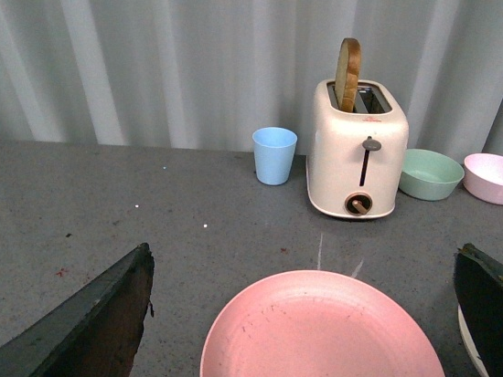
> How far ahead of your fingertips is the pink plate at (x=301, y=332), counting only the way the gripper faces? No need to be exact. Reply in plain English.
Estimated 19 centimetres.
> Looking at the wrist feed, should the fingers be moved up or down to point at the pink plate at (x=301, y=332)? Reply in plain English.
Down, as the camera sees it.
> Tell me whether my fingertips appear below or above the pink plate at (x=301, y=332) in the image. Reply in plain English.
The fingertips appear above the pink plate at (x=301, y=332) in the image.
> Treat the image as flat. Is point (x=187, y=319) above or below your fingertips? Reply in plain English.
In the image, point (x=187, y=319) is below the fingertips.
